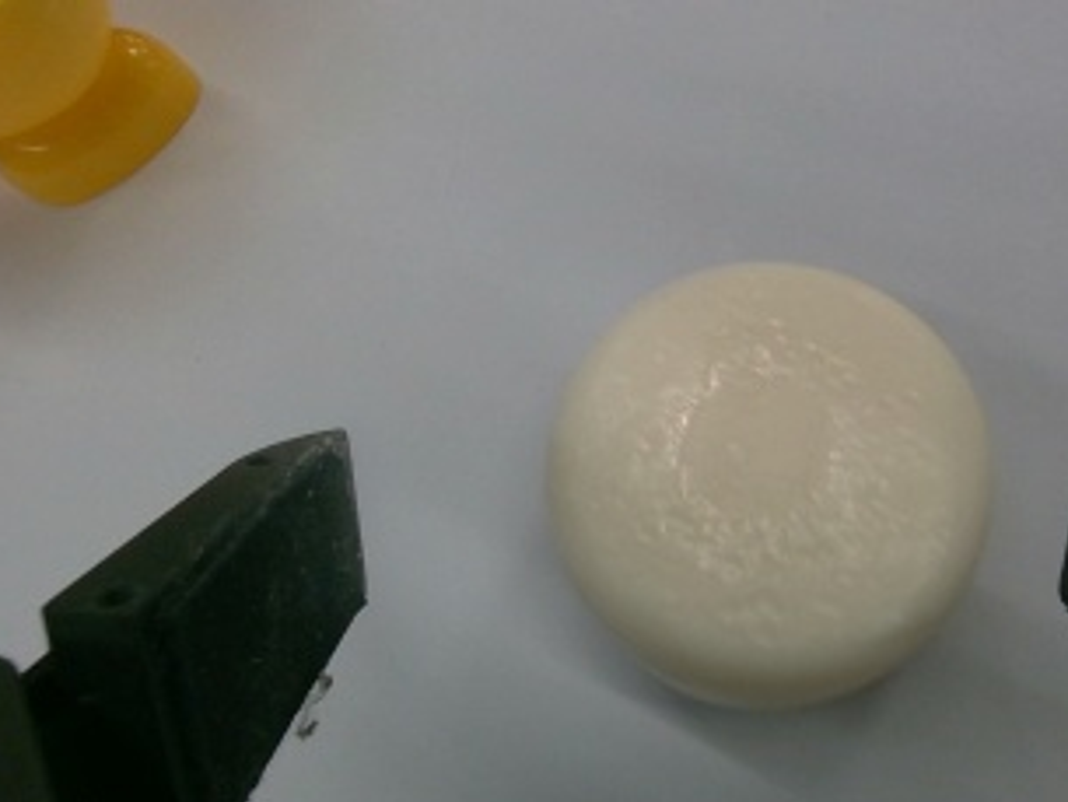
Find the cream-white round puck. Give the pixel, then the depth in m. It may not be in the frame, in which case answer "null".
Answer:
(768, 478), 0.102 m
